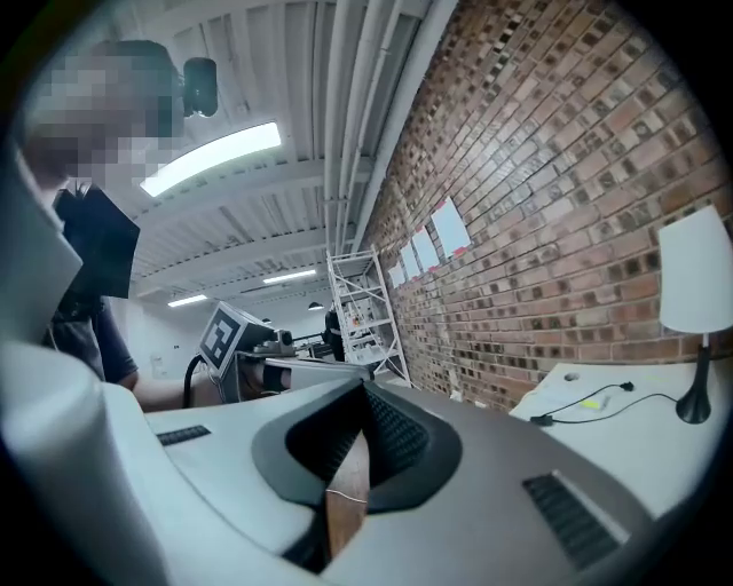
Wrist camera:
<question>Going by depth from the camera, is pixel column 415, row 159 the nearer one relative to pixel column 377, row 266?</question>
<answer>Yes.</answer>
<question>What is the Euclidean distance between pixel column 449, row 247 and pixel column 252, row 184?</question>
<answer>Just about 2.01 meters.</answer>
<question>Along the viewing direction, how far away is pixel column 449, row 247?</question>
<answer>Estimated at 0.94 meters.</answer>
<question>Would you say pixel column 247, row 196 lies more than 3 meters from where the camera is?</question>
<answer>No.</answer>
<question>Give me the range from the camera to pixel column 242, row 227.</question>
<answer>Around 2.41 meters.</answer>
